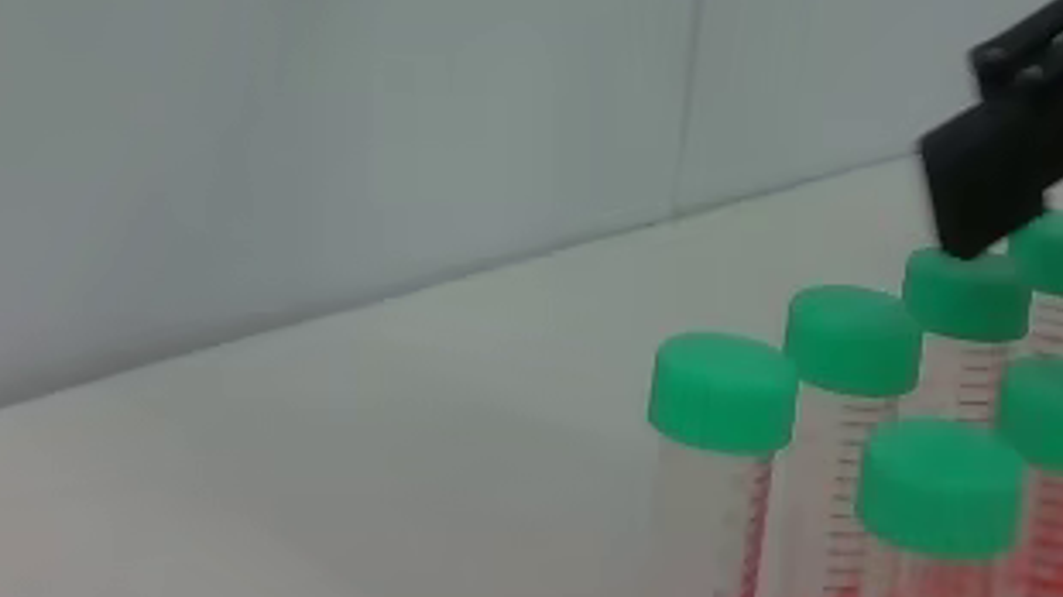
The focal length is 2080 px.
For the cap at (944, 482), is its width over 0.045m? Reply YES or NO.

NO

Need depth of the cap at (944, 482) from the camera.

roughly 27.8cm

